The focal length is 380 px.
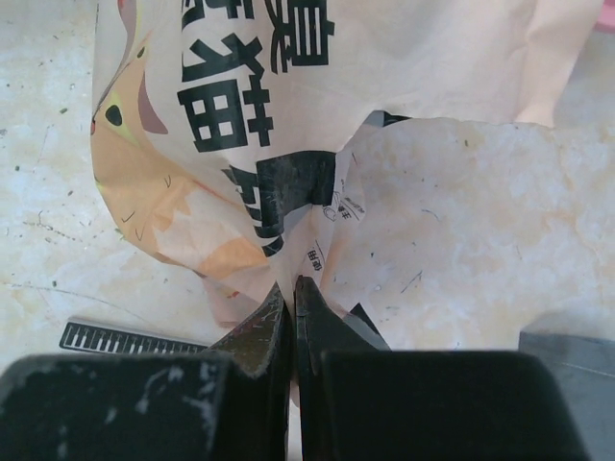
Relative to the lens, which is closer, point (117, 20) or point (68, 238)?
point (117, 20)

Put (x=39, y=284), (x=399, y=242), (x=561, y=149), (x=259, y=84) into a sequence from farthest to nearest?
(x=561, y=149)
(x=399, y=242)
(x=39, y=284)
(x=259, y=84)

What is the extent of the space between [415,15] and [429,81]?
0.70 inches

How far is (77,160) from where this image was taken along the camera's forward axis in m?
0.25

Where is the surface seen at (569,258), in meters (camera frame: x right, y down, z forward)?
(0.227, 0.022, 0.323)

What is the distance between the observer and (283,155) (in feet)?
0.34

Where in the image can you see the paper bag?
(241,96)

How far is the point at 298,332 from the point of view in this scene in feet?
0.30

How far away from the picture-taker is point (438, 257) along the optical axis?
29.8cm

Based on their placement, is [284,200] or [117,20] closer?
[284,200]

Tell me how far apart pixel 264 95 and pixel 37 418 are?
8.3cm

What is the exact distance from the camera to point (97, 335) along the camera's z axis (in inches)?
9.45

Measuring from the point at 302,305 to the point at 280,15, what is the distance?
0.08m

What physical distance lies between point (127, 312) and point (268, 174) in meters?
0.20

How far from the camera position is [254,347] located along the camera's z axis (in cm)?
8.1

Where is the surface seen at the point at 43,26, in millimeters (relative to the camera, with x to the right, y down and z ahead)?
(-172, -135, 242)

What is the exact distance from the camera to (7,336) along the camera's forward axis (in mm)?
237

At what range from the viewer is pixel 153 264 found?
0.26 metres
